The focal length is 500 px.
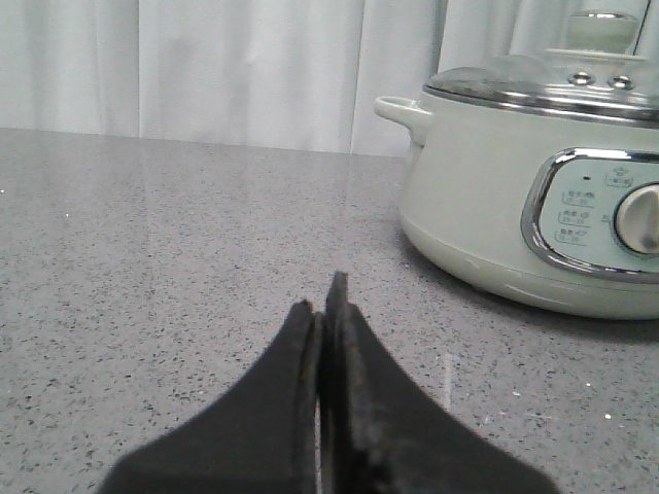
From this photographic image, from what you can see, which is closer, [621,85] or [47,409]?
[47,409]

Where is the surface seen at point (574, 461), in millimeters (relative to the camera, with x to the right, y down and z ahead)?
(103, 100, 215)

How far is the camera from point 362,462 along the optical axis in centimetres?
6.4

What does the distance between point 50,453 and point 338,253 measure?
246 millimetres

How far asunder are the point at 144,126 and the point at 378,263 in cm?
50.7

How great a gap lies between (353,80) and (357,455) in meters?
0.715

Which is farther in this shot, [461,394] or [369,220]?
[369,220]

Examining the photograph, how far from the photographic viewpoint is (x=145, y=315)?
300 millimetres

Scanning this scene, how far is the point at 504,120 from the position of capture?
11.91 inches

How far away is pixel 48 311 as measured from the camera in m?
0.297

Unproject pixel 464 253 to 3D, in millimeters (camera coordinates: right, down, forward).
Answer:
(89, 20, 335)

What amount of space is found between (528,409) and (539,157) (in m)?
0.138

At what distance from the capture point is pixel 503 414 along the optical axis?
0.240m

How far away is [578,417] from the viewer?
242 millimetres

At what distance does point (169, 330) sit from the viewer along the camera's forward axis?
28.6cm

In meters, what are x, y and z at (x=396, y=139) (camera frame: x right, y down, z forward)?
(0.102, -0.130, 0.773)

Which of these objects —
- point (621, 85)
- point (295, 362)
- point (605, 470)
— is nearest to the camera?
point (295, 362)

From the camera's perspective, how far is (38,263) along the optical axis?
0.353m

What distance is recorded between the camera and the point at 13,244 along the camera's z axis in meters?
0.380

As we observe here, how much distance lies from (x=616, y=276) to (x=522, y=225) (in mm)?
58

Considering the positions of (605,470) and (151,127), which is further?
(151,127)

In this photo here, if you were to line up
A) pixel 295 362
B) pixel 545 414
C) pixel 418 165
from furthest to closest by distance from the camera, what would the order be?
pixel 418 165, pixel 545 414, pixel 295 362
